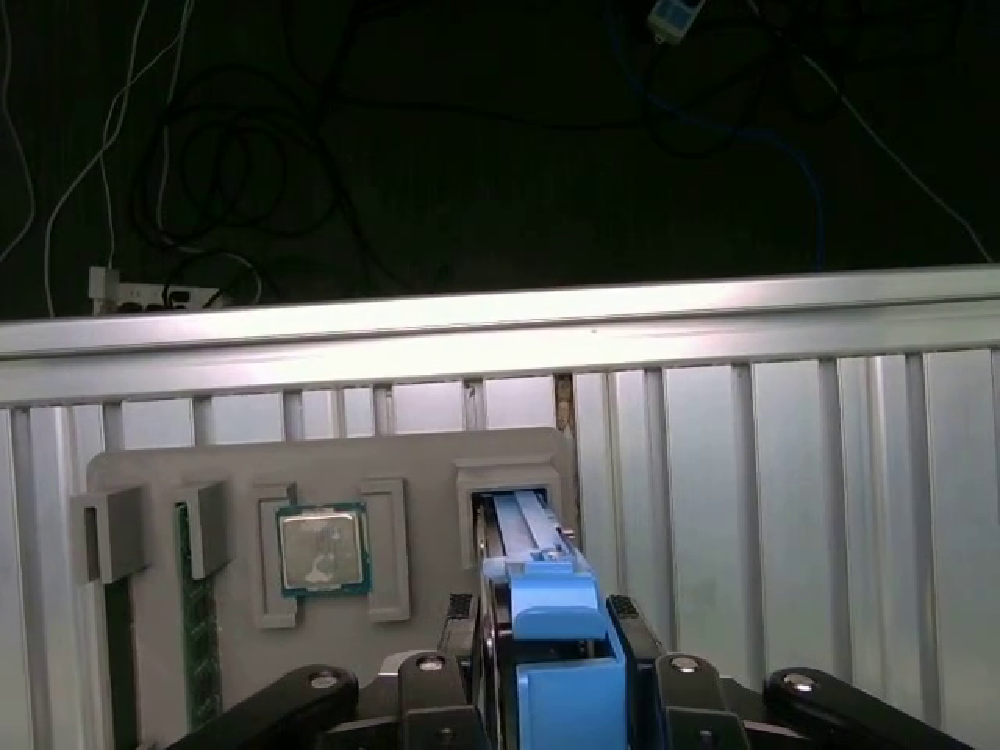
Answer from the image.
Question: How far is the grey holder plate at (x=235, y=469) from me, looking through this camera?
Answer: 26.2 cm

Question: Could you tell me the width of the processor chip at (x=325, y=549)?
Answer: 3.7 cm

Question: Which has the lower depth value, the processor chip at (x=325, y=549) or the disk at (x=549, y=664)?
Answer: the disk

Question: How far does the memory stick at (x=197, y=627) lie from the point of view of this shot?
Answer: 24.8 cm

